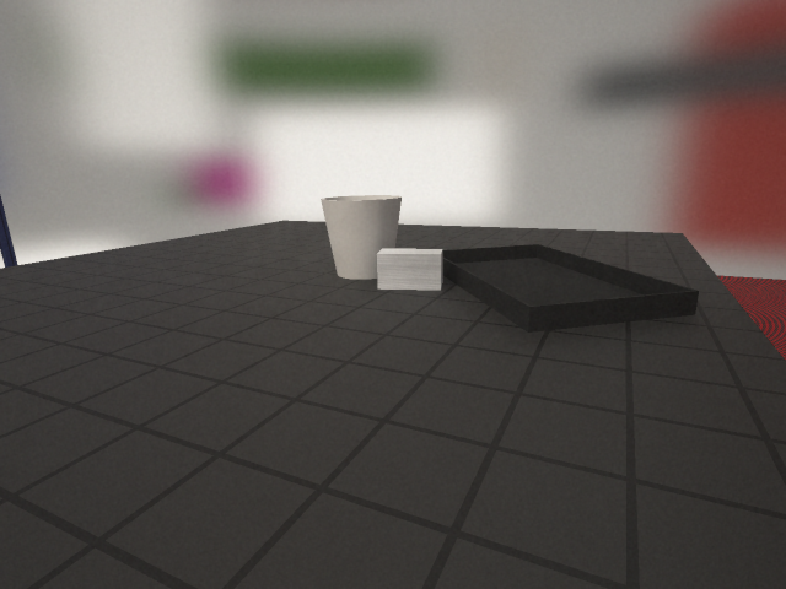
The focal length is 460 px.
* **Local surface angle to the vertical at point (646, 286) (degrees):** 0
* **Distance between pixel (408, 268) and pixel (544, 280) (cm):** 13.6
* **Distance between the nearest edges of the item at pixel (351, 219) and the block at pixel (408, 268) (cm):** 1.4
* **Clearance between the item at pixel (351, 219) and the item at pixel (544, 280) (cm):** 4.5
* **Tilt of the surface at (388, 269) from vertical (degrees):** 0
